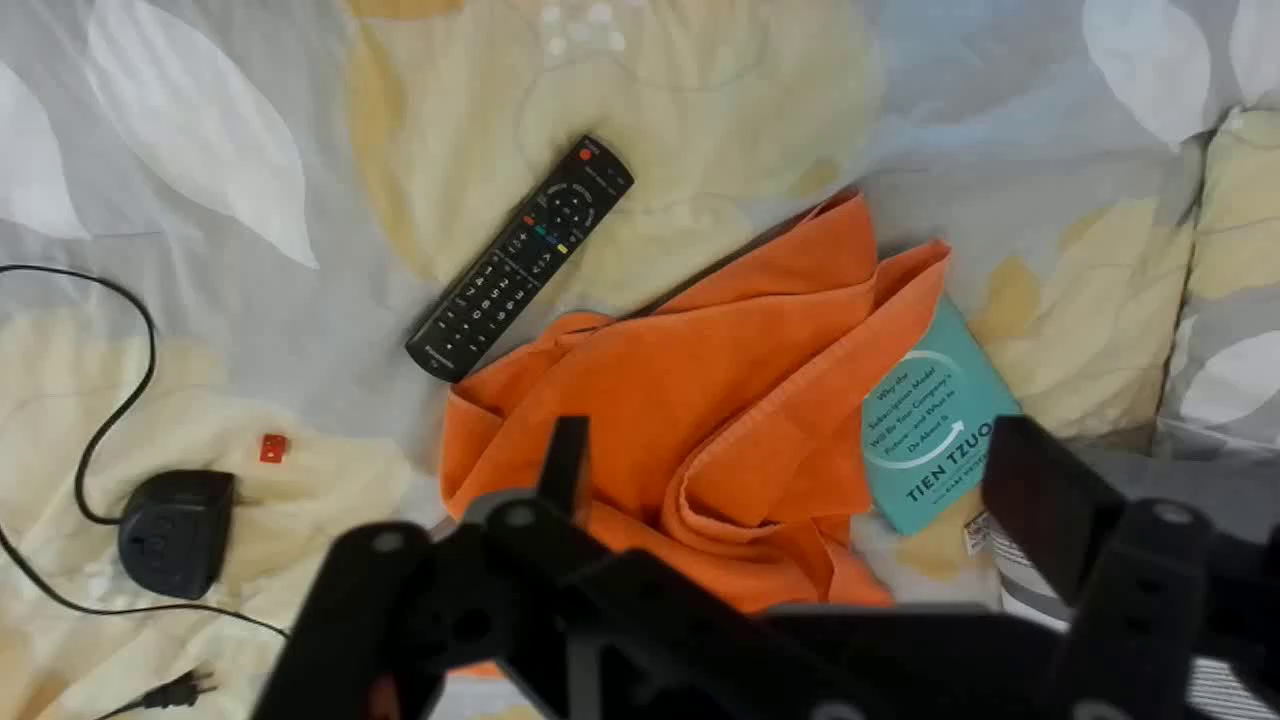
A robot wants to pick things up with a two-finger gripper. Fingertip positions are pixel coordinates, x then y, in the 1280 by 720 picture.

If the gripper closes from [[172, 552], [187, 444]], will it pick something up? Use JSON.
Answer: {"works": false, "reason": "finger_hits_object"}

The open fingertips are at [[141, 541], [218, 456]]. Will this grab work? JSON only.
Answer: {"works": false, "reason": "finger_hits_object"}

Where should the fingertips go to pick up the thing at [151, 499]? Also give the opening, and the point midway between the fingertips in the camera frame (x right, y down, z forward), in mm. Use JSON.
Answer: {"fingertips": [[111, 523], [245, 534]], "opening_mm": 89, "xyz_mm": [-345, 123, 545]}

